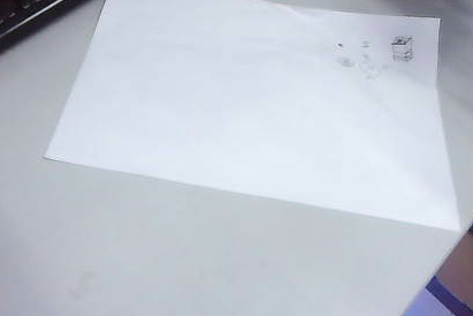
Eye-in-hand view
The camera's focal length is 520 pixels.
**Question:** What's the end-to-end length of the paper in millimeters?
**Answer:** 291 mm end to end.

